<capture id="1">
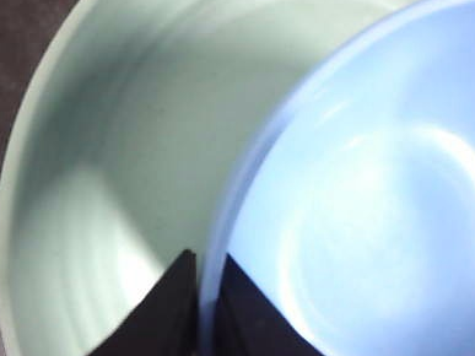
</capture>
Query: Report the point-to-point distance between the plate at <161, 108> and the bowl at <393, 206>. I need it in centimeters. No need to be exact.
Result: Approx. 8 centimetres.
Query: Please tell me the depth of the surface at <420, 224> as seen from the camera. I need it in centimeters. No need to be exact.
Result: Approx. 18 centimetres.
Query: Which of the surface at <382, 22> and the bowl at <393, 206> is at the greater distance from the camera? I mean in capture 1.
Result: The bowl at <393, 206>.
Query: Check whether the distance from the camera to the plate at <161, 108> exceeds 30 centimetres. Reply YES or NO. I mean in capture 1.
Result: NO.
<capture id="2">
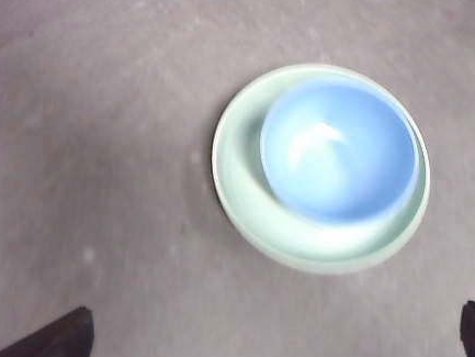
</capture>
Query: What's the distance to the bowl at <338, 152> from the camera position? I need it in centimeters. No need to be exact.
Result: Approx. 46 centimetres.
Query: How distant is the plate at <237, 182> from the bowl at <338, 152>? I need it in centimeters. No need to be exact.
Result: Approx. 10 centimetres.
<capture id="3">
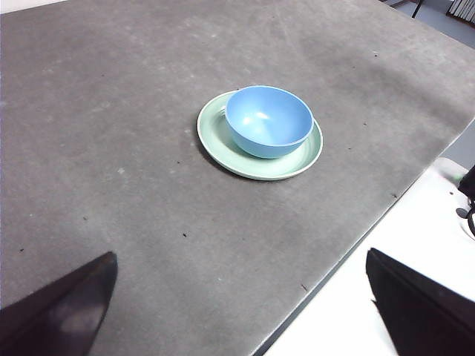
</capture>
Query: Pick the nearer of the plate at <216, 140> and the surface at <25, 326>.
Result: The surface at <25, 326>.
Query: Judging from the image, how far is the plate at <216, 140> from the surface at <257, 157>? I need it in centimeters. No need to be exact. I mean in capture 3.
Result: Approx. 7 centimetres.
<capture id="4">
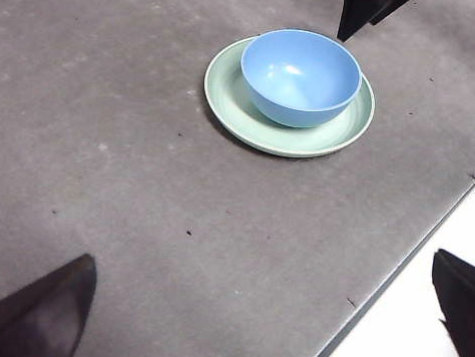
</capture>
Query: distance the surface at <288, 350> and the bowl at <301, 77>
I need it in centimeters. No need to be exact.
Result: Approx. 32 centimetres.
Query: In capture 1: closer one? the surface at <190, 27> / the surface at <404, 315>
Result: The surface at <190, 27>.
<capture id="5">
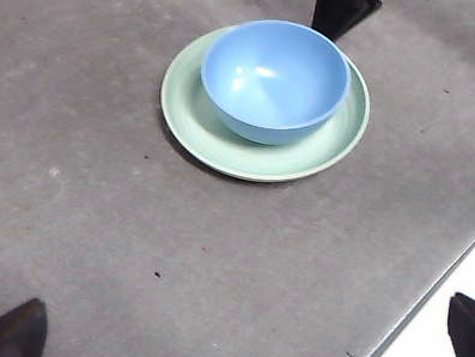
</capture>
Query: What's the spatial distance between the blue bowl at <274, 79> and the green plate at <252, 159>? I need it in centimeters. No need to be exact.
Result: Approx. 10 centimetres.
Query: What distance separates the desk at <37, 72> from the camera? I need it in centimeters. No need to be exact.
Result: Approx. 55 centimetres.
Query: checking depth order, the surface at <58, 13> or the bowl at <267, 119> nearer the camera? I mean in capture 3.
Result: The bowl at <267, 119>.
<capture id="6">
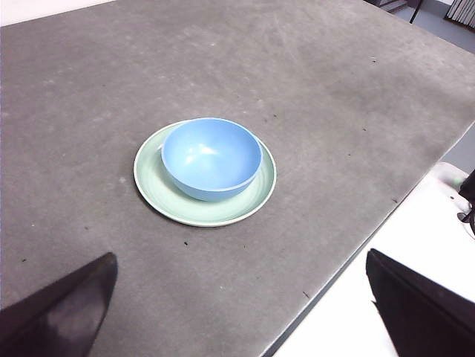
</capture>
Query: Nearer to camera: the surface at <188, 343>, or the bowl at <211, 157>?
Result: The surface at <188, 343>.
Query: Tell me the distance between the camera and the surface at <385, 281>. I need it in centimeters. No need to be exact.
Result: Approx. 11 centimetres.
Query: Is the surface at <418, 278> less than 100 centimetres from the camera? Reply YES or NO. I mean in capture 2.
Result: YES.
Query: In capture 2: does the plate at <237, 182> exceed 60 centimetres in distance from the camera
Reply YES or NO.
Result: NO.
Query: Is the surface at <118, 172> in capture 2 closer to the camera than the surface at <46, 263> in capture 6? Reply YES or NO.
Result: NO.
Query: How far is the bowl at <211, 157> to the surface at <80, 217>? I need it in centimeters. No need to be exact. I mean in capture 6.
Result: Approx. 20 centimetres.
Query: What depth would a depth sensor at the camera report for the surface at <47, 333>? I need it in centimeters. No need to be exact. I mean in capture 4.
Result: Approx. 10 centimetres.
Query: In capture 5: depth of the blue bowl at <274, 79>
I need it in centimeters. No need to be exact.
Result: Approx. 55 centimetres.
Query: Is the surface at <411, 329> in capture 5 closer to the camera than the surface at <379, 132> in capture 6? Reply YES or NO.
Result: YES.
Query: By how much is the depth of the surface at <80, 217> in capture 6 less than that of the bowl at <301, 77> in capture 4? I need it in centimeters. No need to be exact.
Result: 12 centimetres.
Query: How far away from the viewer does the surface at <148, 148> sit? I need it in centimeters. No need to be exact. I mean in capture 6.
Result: Approx. 50 centimetres.
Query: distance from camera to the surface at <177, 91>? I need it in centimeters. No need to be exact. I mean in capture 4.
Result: Approx. 54 centimetres.
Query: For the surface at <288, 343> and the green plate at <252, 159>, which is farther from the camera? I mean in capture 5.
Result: The green plate at <252, 159>.
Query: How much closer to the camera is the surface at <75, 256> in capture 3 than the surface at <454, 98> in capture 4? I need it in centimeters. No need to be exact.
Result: 19 centimetres.
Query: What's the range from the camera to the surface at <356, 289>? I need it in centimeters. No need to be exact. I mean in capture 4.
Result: Approx. 41 centimetres.
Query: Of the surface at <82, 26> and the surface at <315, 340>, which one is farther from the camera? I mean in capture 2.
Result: The surface at <82, 26>.
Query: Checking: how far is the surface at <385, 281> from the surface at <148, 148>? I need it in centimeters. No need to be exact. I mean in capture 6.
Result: Approx. 44 centimetres.
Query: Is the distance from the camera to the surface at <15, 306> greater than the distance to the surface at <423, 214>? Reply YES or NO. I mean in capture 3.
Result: NO.
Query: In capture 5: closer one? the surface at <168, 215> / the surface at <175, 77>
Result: The surface at <168, 215>.
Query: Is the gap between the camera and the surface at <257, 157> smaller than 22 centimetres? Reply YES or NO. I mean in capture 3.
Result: NO.
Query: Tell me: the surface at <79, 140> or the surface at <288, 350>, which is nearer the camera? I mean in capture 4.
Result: The surface at <288, 350>.
